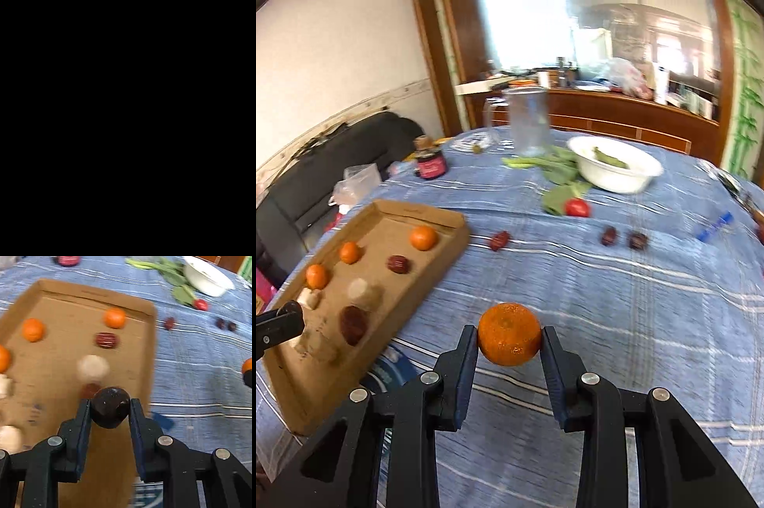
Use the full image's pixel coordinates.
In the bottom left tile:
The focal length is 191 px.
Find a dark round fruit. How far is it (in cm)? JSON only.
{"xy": [110, 411], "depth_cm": 11.2}
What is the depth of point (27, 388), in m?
0.209
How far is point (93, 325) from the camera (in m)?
0.289
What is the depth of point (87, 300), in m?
0.308
